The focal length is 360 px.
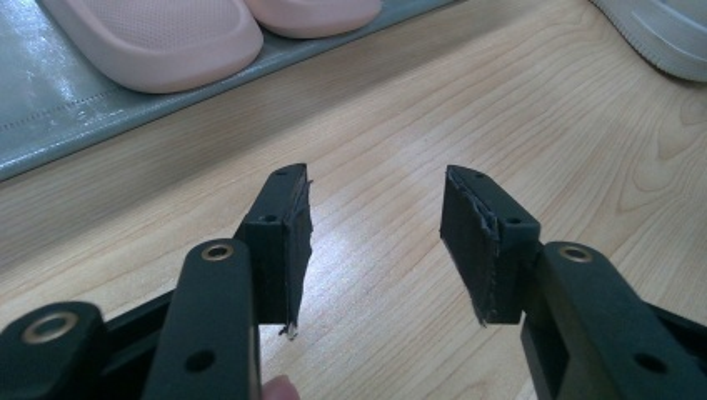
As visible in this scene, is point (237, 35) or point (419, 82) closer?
point (237, 35)

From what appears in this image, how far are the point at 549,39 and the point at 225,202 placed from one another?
30.0 centimetres

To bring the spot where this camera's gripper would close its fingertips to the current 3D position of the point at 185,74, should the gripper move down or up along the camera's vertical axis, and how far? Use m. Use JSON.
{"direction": "up", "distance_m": 0.058}

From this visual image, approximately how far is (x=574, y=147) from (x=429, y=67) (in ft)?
0.366

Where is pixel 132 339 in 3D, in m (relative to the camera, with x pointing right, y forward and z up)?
(-0.041, 0.066, -0.026)

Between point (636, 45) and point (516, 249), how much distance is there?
360 millimetres

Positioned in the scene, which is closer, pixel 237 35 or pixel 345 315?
pixel 345 315

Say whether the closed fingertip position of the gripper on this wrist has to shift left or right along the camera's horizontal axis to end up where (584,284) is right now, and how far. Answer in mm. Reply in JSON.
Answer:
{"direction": "right", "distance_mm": 36}

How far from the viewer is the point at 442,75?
255 mm

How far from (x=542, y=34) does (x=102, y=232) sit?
35.0 centimetres

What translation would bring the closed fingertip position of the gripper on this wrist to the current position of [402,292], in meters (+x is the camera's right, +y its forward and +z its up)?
(0.018, 0.057, -0.047)

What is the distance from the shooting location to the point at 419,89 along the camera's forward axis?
24.3 centimetres

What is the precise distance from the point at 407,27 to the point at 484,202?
0.772ft

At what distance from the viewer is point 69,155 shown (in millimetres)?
174

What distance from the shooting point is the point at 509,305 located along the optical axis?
0.269 feet

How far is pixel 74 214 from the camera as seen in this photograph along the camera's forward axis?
0.520ft

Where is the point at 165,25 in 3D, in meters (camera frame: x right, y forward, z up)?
(-0.094, 0.181, 0.088)

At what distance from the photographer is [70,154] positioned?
17.5 centimetres

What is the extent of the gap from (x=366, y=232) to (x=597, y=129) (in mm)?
194

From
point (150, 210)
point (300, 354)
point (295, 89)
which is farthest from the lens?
point (295, 89)

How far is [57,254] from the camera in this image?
5.85 inches

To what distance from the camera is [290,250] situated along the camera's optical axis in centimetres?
8.3

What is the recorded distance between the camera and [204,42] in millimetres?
180

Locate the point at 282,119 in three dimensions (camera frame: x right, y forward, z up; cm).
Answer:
(-4.1, 20.8, 4.7)

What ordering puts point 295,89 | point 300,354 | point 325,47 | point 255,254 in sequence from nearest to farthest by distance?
point 255,254 < point 300,354 < point 295,89 < point 325,47

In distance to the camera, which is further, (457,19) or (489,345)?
(457,19)

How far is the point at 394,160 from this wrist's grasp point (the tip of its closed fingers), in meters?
0.101
